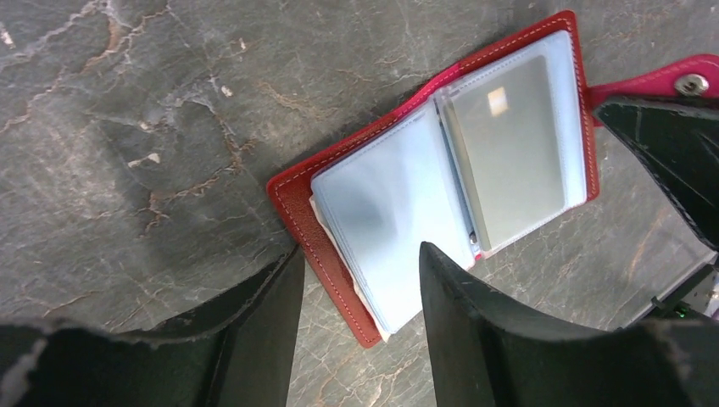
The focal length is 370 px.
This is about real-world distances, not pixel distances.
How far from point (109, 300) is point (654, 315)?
472 millimetres.
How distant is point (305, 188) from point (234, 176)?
26 millimetres.
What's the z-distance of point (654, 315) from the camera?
378 millimetres.
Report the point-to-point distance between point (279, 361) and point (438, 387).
48 millimetres.
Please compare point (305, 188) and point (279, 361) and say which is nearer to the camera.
Point (279, 361).
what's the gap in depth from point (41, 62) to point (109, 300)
26 millimetres.
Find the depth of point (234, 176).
130 millimetres.
